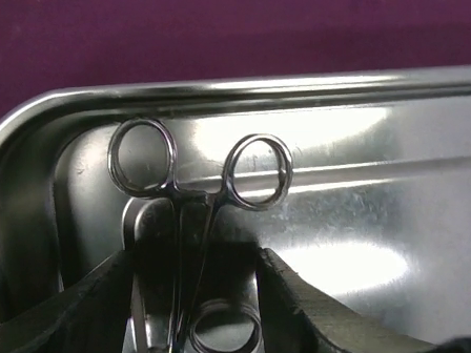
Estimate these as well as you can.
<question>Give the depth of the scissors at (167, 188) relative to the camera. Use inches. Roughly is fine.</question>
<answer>About 6 in</answer>
